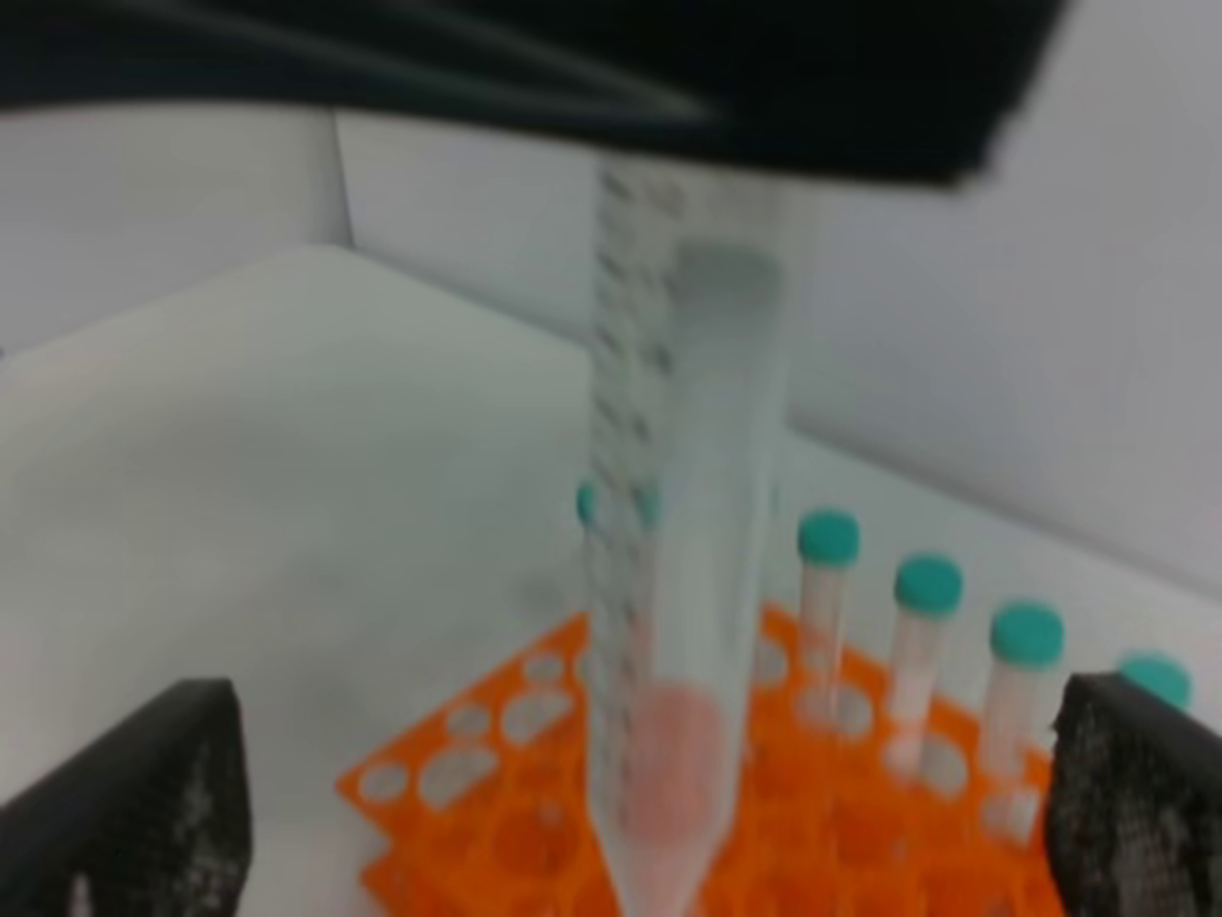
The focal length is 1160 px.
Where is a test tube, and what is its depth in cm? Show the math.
Position in the image: (927, 581)
Edge pixels: (915, 771), (930, 554)
Apparent size = sqrt((930 - 915)^2 + (771 - 554)^2) = 218 px
True size ≈ 7.5 cm
Depth = focal length * true size / apparent size = 1160 * 7.5 / 218 = 39.9 cm
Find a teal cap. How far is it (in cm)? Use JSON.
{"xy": [1028, 631], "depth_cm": 37.6}
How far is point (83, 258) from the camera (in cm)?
76.4
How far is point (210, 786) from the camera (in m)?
0.114
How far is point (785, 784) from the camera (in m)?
0.398
